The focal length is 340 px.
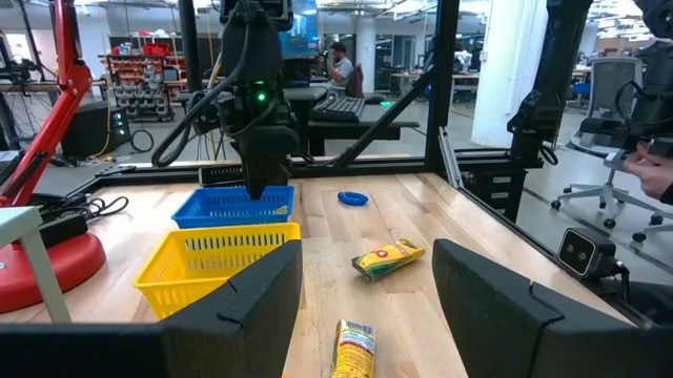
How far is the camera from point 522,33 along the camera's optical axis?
3132 millimetres

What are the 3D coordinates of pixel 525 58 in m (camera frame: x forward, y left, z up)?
(3.220, -1.772, 1.282)

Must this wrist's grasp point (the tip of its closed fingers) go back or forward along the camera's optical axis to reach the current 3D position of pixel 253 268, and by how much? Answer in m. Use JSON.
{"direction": "back", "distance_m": 0.028}

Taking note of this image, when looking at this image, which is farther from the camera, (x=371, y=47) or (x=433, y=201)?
(x=371, y=47)

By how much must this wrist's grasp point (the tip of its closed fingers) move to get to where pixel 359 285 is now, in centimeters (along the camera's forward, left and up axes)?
(28.3, -1.3, -8.8)

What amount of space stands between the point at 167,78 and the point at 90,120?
112.9 centimetres

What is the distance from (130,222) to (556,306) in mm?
619

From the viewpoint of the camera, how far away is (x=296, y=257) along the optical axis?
91 mm

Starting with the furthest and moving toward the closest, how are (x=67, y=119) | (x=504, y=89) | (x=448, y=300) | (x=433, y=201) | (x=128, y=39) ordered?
(x=128, y=39)
(x=504, y=89)
(x=433, y=201)
(x=67, y=119)
(x=448, y=300)

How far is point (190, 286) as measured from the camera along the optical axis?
0.30m

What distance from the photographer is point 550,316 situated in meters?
0.06

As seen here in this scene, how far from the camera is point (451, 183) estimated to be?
71.6 cm

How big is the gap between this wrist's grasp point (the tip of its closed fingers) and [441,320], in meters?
0.27

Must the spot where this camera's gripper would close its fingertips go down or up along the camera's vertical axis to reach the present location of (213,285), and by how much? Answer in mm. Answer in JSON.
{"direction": "down", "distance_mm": 65}

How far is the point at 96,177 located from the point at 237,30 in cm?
55.9

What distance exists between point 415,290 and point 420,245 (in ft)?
0.35

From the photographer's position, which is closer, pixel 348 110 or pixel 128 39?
pixel 348 110

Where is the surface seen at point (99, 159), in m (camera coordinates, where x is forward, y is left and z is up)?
(4.426, 3.149, 0.439)

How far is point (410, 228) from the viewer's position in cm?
52.7

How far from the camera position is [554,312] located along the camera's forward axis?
6.2cm

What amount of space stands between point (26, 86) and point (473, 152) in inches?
215.72

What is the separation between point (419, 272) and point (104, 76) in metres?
5.56

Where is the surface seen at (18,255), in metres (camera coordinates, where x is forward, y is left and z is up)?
(0.396, 0.377, -0.074)

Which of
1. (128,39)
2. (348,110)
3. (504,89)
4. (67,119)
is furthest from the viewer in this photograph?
(128,39)

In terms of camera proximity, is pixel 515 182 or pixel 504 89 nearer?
pixel 515 182

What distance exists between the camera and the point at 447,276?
0.10 m

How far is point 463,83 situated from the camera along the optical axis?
4.83 meters
